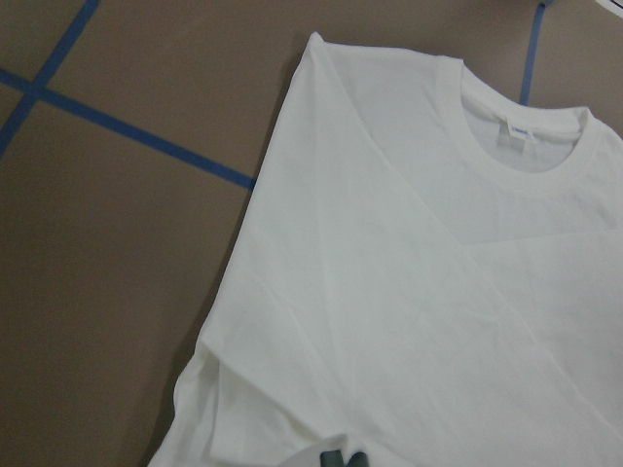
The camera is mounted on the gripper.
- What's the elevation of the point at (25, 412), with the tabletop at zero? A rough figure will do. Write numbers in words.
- Zero centimetres
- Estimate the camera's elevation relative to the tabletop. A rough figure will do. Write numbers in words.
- Thirty-three centimetres
